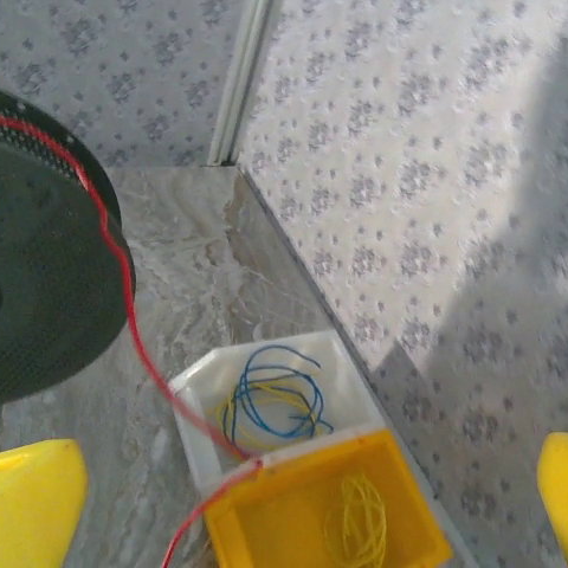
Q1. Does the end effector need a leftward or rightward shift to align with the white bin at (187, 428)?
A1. Left, no doubt.

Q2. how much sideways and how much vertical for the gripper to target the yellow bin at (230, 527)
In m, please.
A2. 0.065 m left and 0.271 m down.

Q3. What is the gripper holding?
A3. Nothing

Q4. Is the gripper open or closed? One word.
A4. Open

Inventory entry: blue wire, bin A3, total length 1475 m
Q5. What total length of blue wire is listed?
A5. The listed total length of blue wire is 1475 m.

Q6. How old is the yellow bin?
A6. The photo can't show how old the yellow bin is.

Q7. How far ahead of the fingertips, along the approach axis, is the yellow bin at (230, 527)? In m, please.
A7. About 0.188 m, forward only.

